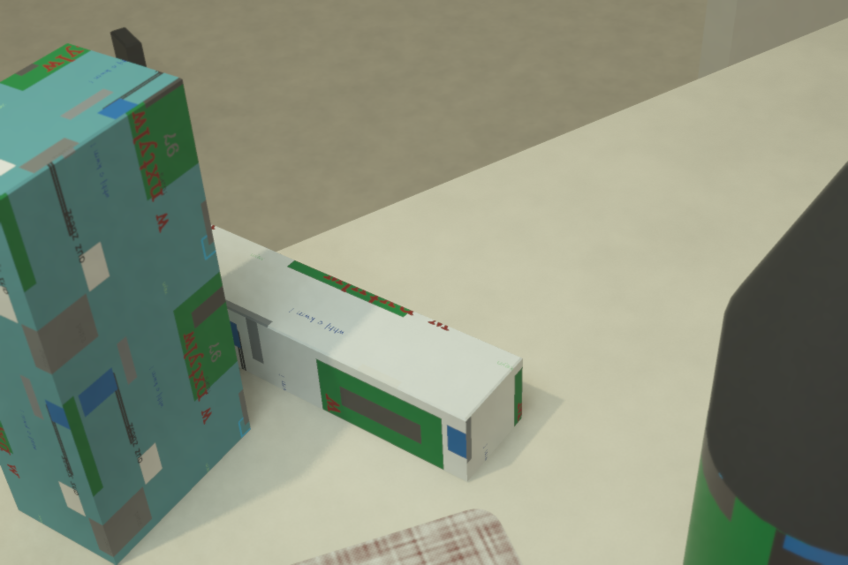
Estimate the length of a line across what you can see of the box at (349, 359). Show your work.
Actual span ≈ 5.7 cm
Opposite edges: (327, 411), (377, 296)
Span in pixels = sqrt((377 - 327)^2 + (411 - 296)^2) = 125 px
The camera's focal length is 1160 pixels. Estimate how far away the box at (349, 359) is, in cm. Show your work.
Depth = focal length * actual span / span in pixels = 1160 * 5.7 / 125 = 52.9 cm
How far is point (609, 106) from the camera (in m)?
2.48
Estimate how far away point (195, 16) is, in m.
2.89
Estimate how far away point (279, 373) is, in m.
0.54
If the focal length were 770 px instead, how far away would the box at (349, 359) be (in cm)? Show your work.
Depth = focal length * actual span / span in pixels = 770 * 5.7 / 125 = 35.1 cm
